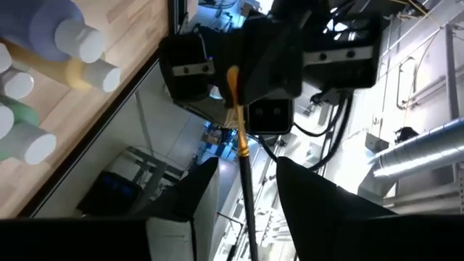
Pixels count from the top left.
[request] If the gripper moved sideways into the yellow bottle near (81, 75), which side of the gripper, left or right, would trail behind the contact, as the camera sees it?
[reply] Right
[request] If this photo were cut into a left photo and a right photo, which one, left or right, would the yellow bottle near (81, 75) mostly be missing from?
[reply] Right
[request] To slip past the lavender-blue bottle near (42, 24) without contact, should the gripper travel along the left or right part of the frame?
[reply] Right
